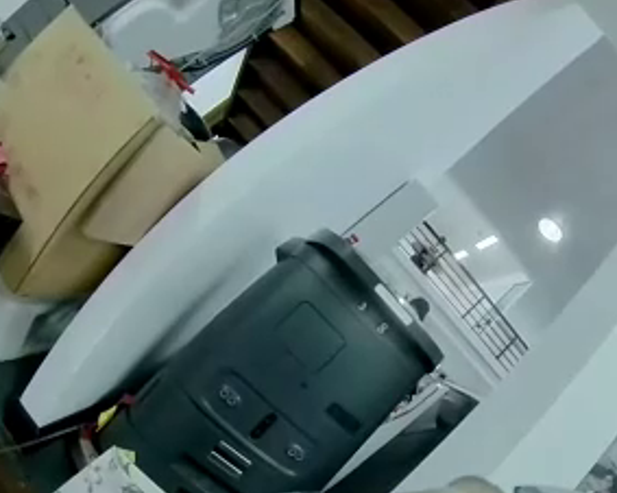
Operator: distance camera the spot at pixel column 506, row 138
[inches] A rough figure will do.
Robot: Looks like 182 in.
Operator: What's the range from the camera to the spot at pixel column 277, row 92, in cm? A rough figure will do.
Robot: 250 cm.
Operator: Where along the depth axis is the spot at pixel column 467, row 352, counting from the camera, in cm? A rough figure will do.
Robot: Approximately 513 cm.
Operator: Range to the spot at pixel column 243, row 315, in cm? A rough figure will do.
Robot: The depth is 87 cm.
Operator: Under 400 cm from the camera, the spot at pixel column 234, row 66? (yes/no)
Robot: yes
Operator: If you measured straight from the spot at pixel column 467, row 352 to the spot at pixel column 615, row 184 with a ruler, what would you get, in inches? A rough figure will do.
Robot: They're about 150 in apart.
